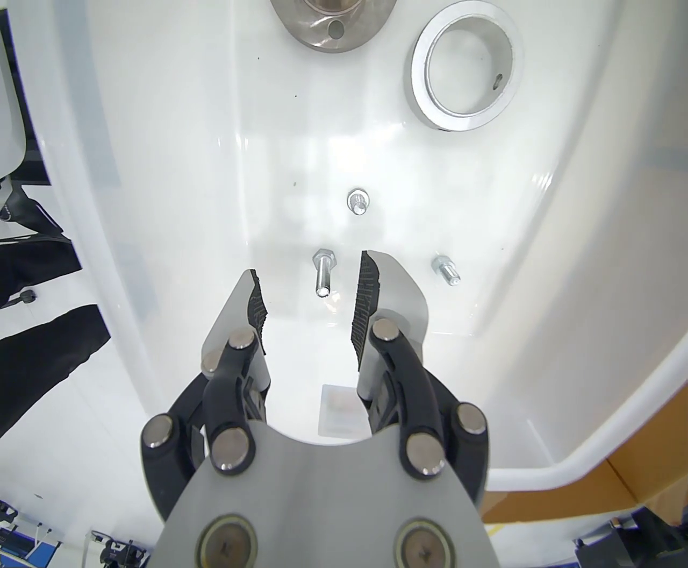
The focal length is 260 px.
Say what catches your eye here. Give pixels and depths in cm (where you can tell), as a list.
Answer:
- small silver hex-head bolt (323, 276): 15.0 cm
- round metal flanged hub (334, 23): 10.2 cm
- shallow white plastic tray (544, 469): 11.7 cm
- wide grey metal ring (466, 73)

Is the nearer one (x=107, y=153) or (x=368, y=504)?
(x=368, y=504)

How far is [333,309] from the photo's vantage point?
189 mm

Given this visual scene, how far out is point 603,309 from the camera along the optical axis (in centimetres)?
13.9

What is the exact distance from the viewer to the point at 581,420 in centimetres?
11.0

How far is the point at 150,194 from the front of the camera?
6.01 inches

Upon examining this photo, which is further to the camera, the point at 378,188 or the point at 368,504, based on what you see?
the point at 378,188

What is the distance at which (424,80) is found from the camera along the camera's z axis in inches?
4.29

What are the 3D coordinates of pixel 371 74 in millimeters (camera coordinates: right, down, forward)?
(20, -95, 118)

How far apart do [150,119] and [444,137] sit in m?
0.153

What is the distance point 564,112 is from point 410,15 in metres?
0.089

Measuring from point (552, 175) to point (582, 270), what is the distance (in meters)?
0.070

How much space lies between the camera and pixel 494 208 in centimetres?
14.4

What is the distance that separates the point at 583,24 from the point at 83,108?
0.826 ft

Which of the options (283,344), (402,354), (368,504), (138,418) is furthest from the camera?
(138,418)

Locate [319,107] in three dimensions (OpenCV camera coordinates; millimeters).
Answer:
(-6, -84, 126)

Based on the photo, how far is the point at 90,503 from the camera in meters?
2.019

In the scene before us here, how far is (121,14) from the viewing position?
10.8cm
